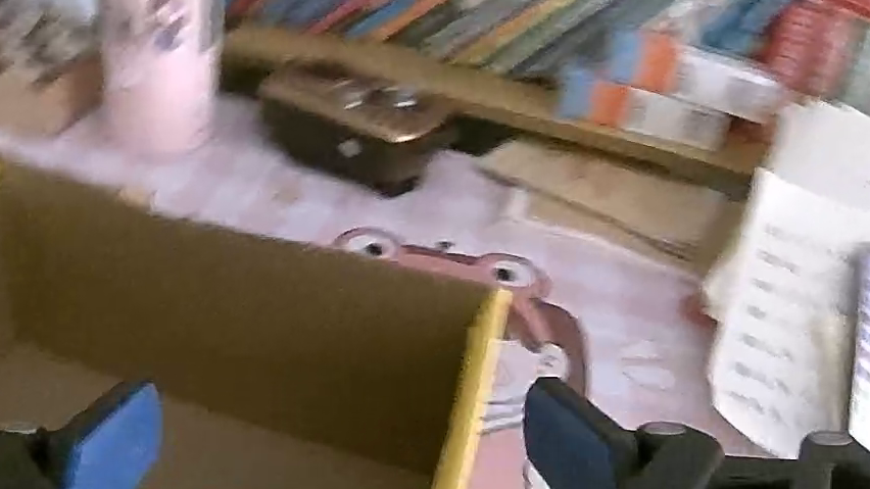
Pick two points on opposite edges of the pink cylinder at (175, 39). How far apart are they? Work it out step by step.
Real size ≈ 8.9 cm
Edge pixels: (101, 37), (220, 41)
Size in pixels = sqrt((220 - 101)^2 + (41 - 37)^2) = 119 px
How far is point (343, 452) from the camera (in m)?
0.354
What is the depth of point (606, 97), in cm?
61.8
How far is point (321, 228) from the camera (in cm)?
52.1
